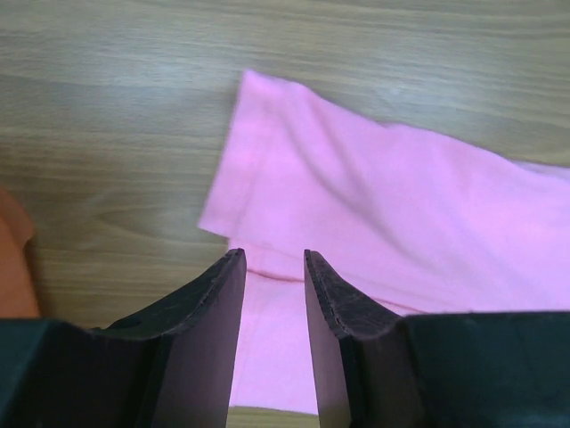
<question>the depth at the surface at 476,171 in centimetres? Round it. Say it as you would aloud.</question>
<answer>Twenty-two centimetres</answer>
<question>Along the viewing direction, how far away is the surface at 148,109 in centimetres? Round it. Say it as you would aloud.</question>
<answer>Twenty centimetres</answer>
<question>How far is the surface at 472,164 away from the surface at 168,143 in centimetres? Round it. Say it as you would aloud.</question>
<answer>Nineteen centimetres</answer>
